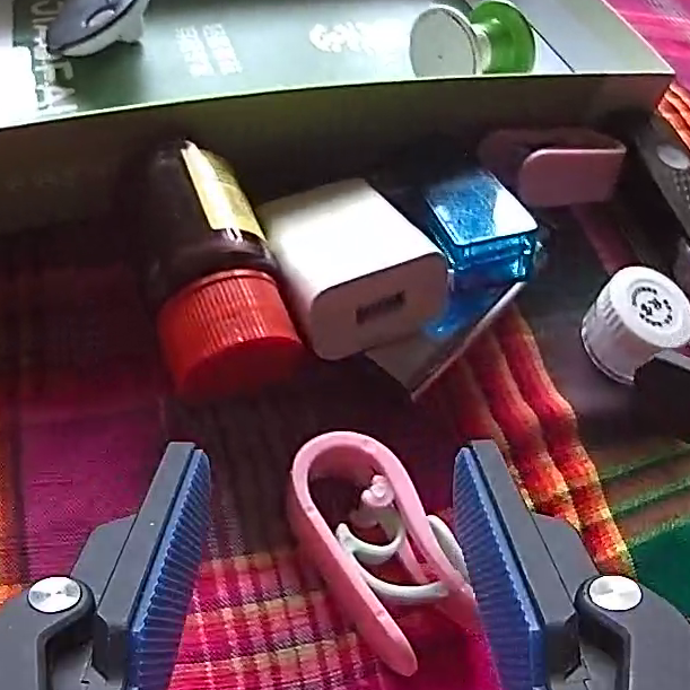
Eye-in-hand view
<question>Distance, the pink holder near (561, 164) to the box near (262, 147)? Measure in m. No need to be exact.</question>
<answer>about 0.08 metres</answer>
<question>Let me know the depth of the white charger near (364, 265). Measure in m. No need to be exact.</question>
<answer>about 0.14 metres</answer>
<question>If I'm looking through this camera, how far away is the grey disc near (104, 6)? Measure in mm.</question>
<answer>about 206 millimetres</answer>
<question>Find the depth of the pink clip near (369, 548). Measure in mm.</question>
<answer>about 122 millimetres</answer>
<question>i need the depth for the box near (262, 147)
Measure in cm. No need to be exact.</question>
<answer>about 18 centimetres</answer>
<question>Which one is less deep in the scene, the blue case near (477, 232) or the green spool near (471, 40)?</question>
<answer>the blue case</answer>
